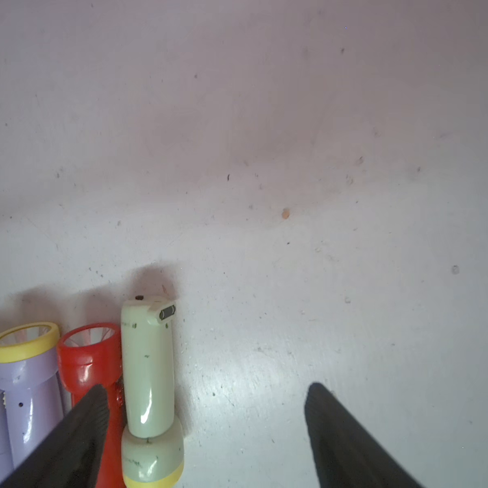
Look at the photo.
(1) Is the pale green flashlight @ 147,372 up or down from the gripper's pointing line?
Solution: You'd move down.
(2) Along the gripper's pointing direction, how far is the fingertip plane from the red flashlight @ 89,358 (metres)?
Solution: Roughly 0.070 metres ahead of the tips.
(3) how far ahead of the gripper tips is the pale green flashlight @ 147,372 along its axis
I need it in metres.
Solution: Still 0.068 metres.
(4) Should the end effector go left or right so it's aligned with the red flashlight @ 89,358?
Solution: Left, as far as I can tell.
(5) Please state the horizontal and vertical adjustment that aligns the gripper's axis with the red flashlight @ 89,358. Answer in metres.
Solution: Move the gripper 0.082 metres to the left and 0.060 metres down.
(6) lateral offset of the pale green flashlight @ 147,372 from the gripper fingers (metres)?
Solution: From here, 0.042 metres to the left.
